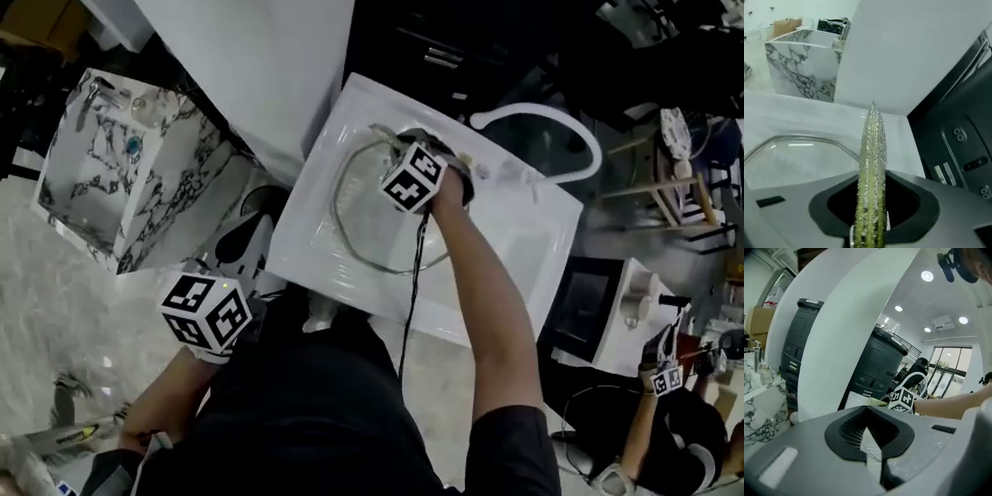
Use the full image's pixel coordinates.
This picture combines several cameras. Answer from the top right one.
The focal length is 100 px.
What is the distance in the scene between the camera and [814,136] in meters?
0.173

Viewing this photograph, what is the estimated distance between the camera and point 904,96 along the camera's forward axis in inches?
9.84

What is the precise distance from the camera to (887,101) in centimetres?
26.5

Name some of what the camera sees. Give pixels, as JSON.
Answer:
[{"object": "wet green scrub sponge", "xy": [871, 180]}]

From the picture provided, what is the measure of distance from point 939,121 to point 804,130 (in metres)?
0.453

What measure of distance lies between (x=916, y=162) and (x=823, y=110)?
0.234m

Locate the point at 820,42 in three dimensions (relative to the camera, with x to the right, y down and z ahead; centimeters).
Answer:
(-40.3, -66.1, 61.2)

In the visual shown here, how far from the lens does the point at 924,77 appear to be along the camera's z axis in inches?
7.82

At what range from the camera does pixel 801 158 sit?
6.07 inches

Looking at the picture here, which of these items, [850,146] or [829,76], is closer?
[850,146]

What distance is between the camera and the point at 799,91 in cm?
54.5

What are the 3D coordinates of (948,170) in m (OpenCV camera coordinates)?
(0.304, 0.183, 0.283)

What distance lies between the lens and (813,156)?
0.162m

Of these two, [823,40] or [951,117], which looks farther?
[823,40]

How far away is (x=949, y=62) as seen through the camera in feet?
0.514

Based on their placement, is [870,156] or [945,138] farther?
[945,138]

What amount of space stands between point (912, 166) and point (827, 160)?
0.171 m

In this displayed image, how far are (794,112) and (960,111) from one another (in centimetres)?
49.1
